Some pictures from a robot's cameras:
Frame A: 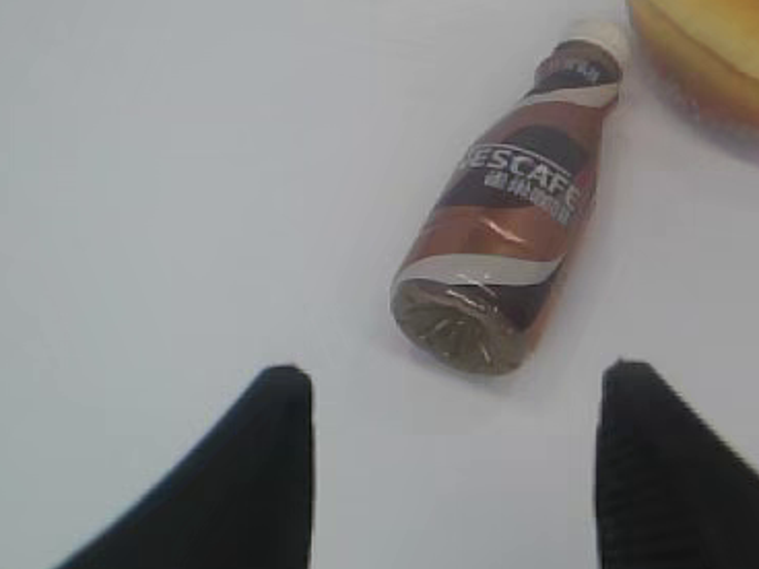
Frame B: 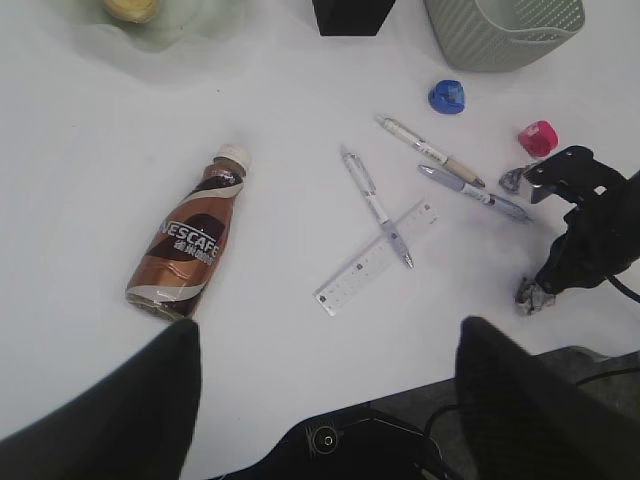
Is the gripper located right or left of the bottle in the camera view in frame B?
right

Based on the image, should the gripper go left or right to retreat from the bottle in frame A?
left

